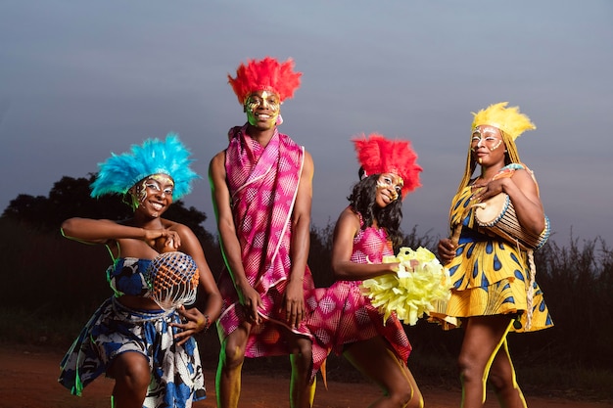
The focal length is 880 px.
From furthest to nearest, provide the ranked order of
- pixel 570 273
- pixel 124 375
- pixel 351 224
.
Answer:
pixel 570 273 → pixel 351 224 → pixel 124 375

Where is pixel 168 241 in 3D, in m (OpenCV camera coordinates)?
(-0.70, 0.19, 4.48)

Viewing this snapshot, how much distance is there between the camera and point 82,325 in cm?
1255

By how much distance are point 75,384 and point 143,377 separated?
482mm

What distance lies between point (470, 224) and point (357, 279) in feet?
2.43

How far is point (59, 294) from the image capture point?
1386cm

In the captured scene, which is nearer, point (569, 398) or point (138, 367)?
point (138, 367)

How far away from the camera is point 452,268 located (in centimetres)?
511

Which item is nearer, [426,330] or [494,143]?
[494,143]

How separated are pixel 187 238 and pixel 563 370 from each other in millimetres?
6714

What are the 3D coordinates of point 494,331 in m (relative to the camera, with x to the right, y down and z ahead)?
(1.07, 0.73, 5.01)

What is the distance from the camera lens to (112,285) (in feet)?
14.8

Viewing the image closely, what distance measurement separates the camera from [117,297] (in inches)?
178

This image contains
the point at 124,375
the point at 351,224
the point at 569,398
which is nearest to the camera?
the point at 124,375

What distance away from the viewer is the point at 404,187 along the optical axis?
5.38m

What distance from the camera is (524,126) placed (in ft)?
17.5

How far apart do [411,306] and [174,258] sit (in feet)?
4.21

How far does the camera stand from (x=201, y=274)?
4660 millimetres

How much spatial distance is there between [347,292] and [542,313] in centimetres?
117

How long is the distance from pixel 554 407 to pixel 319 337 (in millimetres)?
4156

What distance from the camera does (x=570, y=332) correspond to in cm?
1073

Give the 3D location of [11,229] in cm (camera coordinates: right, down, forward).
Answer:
(-552, 48, 1642)

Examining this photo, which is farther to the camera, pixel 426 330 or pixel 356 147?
pixel 426 330
